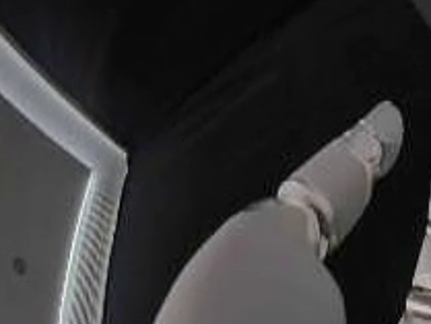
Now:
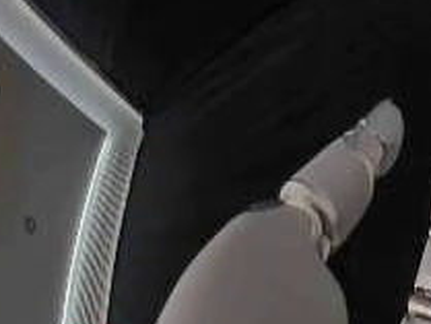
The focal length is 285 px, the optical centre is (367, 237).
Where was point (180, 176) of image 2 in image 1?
[165, 210]
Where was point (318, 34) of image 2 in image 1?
[294, 63]
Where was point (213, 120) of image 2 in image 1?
[195, 154]
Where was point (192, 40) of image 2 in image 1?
[173, 75]
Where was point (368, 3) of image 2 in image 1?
[340, 30]
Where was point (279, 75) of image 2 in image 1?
[257, 106]
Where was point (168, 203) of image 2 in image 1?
[154, 237]
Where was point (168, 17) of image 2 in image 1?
[148, 53]
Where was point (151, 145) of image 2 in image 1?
[136, 181]
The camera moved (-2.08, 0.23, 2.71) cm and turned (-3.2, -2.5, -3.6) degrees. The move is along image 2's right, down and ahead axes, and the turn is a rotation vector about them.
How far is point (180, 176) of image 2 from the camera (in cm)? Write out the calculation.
Match in image 1: (165, 210)
Lens distortion: too large to triangulate
Depth by eye ≈ 98.8 cm
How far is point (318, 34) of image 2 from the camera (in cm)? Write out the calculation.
Match in image 1: (294, 63)
Lens distortion: too large to triangulate
Depth by eye ≈ 95.2 cm
